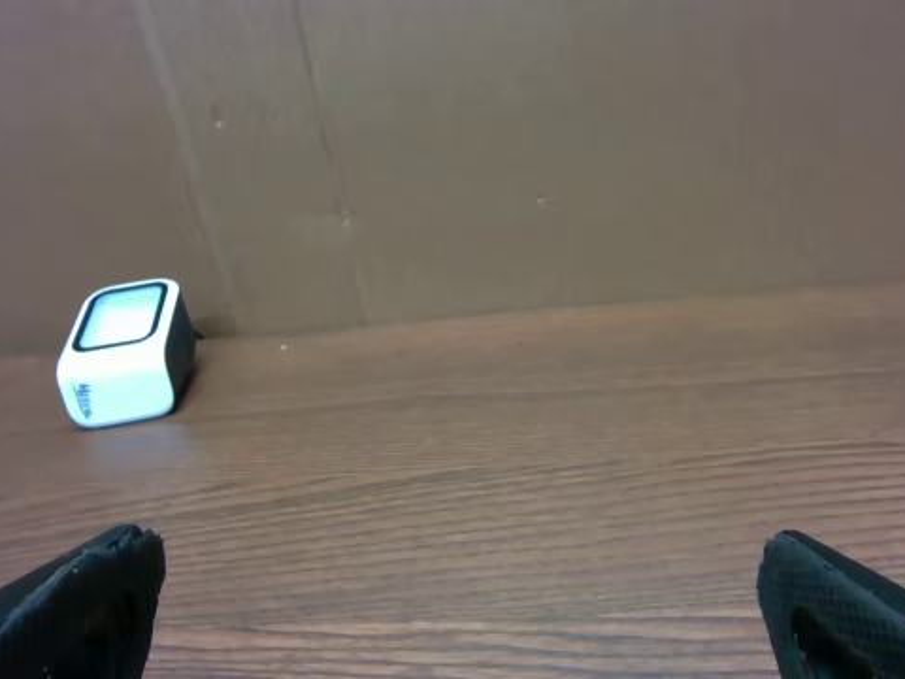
**Question:** What would you say the width of the scanner @ (125,353) is? Answer in cm.
**Answer:** 12.3

**Question:** What's the camera's distance to the scanner @ (125,353)? Answer in cm.
**Answer:** 51.5

